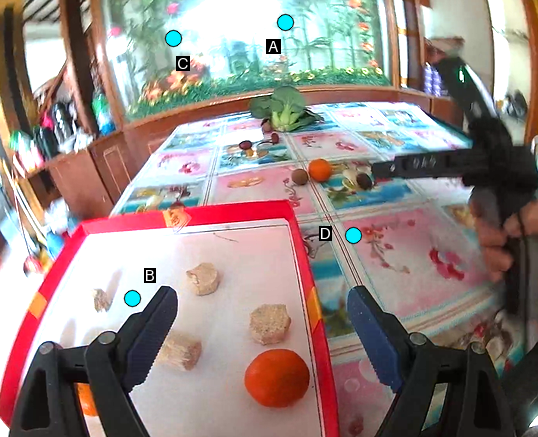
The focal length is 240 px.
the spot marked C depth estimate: 98.6cm
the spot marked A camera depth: 103.3cm
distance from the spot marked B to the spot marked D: 21.5cm
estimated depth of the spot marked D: 22.8cm
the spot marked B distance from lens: 17.4cm
